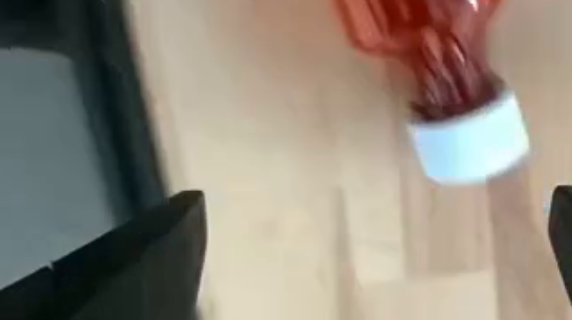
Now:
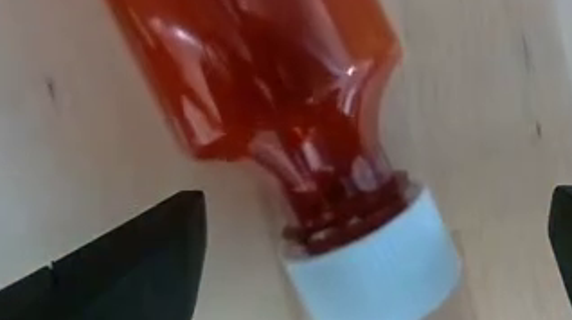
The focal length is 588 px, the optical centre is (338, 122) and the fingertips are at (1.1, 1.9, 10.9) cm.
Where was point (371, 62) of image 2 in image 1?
[488, 1]
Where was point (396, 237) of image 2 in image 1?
[486, 121]
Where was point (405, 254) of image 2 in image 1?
[490, 132]
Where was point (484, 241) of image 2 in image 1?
[545, 128]
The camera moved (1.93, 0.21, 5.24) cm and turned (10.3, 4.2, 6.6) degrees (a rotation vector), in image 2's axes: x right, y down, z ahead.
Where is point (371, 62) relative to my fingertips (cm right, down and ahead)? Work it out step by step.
Match in image 1: (488, 1)
Lens distortion: small
Corrected for the turn = (488, 1) rotated by (-10.3, -4.2, -6.6) degrees = (432, 96)
Parallax in x = 432 - 371 = 61 px
Pixels from centre = 432 - 338 = 94 px
Depth = (focal length × move right - pixels from centre × move ahead) / parallax = (588 × 1.93 - 94 × 5.24) / 61 = (1134.84 - 492.56) / 61 = 642.28 / 61 = 10.5 cm
Right of the camera = (x - centre x) × depth / focal length = (371 - 338) × 10.5 / 588 = 0.6 cm
Down from the camera = (y - centre y) × depth / focal length = (62 - 122) × 10.5 / 588 = -1.1 cm
Offset = (right, down, depth) - fingertips = (0.6, -1.1, 10.5) - (1.1, 1.9, 10.9) = (-0.5, -3.0, -0.4) cm
Between the fingers? no
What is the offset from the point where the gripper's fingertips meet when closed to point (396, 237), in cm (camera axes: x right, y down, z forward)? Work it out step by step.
Match in image 1: (486, 121)
Lens distortion: small
Corrected for the turn = (486, 121) rotated by (-10.3, -4.2, -6.6) degrees = (448, 212)
Parallax in x = 448 - 396 = 52 px
Pixels from centre = 448 - 338 = 110 px
Depth = (focal length × move right - pixels from centre × move ahead) / parallax = (588 × 1.93 - 110 × 5.24) / 52 = (1134.84 - 576.4) / 52 = 558.44 / 52 = 10.7 cm
Right of the camera = (x - centre x) × depth / focal length = (396 - 338) × 10.7 / 588 = 1.1 cm
Down from the camera = (y - centre y) × depth / focal length = (237 - 122) × 10.7 / 588 = 2.1 cm
Offset = (right, down, depth) - fingertips = (1.1, 2.1, 10.7) - (1.1, 1.9, 10.9) = (0.0, 0.2, -0.2) cm
Between the fingers? yes
